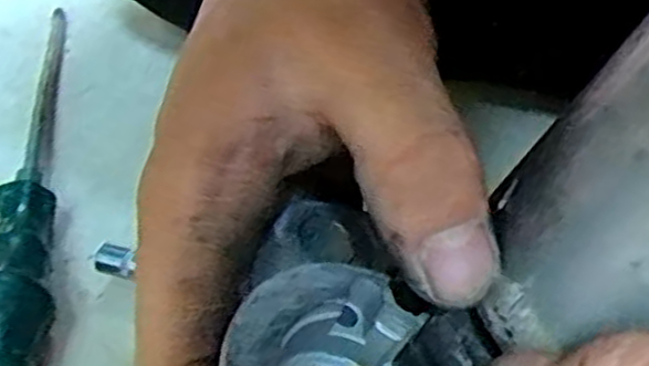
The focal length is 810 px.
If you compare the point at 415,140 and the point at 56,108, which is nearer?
the point at 415,140

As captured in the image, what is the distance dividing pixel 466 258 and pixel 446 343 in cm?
1.7

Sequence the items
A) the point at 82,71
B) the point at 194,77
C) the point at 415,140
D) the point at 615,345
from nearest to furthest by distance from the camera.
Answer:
the point at 615,345 → the point at 415,140 → the point at 194,77 → the point at 82,71

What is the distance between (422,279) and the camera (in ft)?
0.493

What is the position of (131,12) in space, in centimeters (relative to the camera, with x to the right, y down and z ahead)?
(-10.9, -9.6, 46.0)

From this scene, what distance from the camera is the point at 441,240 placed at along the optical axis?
0.150 m

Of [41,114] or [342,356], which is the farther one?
[41,114]

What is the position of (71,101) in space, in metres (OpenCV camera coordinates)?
(-0.119, -0.038, 0.383)

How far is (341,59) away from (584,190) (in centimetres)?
5.3

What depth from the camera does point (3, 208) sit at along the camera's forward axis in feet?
1.022

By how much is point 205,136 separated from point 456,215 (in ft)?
0.175

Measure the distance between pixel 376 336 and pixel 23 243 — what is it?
0.615 feet

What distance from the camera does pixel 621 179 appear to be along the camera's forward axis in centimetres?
13.2

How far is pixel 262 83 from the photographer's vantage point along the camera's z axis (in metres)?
0.167

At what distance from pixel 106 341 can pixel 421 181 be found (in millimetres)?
193

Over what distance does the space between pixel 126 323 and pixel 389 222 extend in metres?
0.189

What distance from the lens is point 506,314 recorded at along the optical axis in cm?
15.3

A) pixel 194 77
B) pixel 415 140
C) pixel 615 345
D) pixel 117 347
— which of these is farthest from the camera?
pixel 117 347

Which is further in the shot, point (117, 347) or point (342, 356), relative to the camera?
point (117, 347)

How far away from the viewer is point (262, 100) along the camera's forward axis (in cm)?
16.7

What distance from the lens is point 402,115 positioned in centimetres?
14.9

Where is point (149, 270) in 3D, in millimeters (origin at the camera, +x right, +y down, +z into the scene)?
(-35, 18, 163)

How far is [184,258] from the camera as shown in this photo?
0.163m
